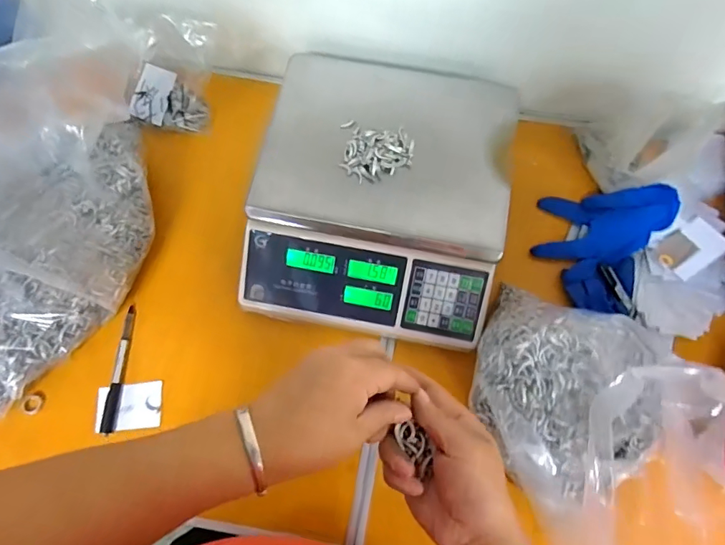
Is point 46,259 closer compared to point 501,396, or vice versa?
point 501,396

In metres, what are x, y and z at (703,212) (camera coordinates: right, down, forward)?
(0.446, -0.078, 0.598)

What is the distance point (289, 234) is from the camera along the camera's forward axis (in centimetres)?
52.6

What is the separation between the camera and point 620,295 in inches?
22.55

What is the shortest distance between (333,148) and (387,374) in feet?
1.023

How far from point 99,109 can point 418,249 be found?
1.124 feet

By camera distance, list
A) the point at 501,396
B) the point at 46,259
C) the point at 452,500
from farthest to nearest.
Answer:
the point at 46,259, the point at 501,396, the point at 452,500

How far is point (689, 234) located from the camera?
57.7 centimetres

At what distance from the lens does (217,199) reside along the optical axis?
0.621 m

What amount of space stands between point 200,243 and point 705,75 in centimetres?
216.1

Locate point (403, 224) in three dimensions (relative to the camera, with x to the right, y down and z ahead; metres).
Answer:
(0.046, -0.054, 0.514)

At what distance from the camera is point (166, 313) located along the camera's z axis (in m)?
0.587

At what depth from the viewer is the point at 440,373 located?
0.549 meters

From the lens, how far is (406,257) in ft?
1.708

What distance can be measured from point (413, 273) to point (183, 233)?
316 mm

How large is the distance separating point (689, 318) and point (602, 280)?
0.355ft

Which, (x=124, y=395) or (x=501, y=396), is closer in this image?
(x=501, y=396)

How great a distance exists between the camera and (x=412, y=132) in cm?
54.6

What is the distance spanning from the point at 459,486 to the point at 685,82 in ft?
7.192

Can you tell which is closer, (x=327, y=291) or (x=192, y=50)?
(x=327, y=291)

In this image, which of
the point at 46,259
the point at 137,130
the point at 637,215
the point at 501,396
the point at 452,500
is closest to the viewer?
the point at 452,500

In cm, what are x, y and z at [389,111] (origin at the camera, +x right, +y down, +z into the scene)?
(3.3, -19.6, 55.9)

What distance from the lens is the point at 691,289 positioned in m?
0.567
